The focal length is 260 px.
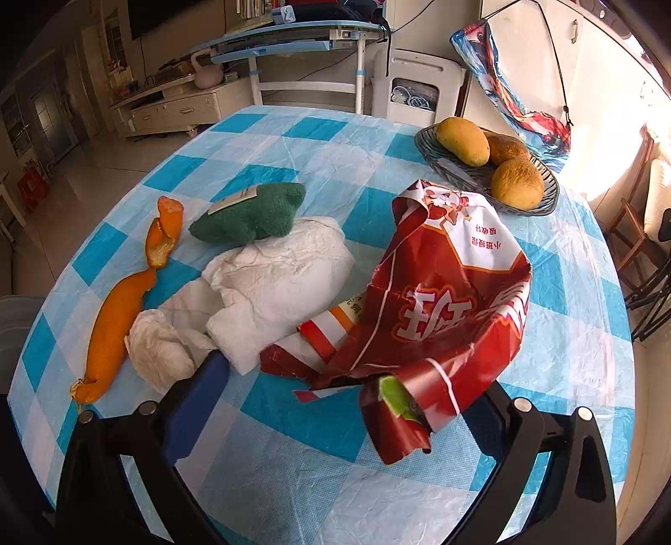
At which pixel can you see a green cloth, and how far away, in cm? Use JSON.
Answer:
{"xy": [252, 214], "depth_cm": 12.8}

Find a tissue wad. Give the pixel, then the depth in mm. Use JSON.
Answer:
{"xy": [162, 352], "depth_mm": 97}

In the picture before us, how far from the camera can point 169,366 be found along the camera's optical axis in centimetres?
9.4

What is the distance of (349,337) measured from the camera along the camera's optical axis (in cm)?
11.3

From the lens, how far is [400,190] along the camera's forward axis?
0.598 feet

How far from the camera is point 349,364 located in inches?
3.96

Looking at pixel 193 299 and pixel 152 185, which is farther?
pixel 152 185

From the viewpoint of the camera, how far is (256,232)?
0.131 meters

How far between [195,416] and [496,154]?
0.954 ft

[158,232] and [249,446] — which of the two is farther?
[158,232]

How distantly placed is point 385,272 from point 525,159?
19.4 cm

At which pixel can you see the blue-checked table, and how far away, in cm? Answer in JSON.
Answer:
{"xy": [294, 440], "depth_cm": 9.3}

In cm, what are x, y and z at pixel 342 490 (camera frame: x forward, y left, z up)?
(8.0, -0.3, -8.6)

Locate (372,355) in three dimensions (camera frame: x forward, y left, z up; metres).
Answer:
(0.102, -0.015, -0.030)

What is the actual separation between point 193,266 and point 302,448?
0.122 m

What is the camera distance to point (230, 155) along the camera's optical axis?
21.8 centimetres

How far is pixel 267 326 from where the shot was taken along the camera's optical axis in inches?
4.60

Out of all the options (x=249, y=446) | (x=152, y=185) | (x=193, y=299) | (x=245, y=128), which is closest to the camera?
(x=249, y=446)

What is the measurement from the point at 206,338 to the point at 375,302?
80 mm

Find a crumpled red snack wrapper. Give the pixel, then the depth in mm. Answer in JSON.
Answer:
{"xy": [453, 294], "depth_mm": 100}

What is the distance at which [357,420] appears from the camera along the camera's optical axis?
0.098 meters
